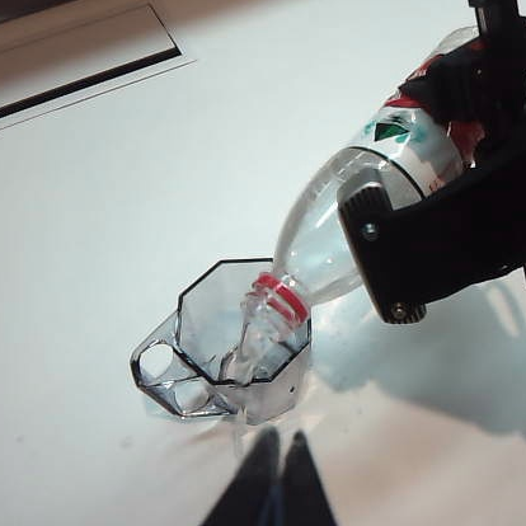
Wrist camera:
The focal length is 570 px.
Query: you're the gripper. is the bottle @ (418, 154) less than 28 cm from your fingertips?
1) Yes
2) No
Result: 1
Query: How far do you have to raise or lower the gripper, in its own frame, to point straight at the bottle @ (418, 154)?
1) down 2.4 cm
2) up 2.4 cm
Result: 1
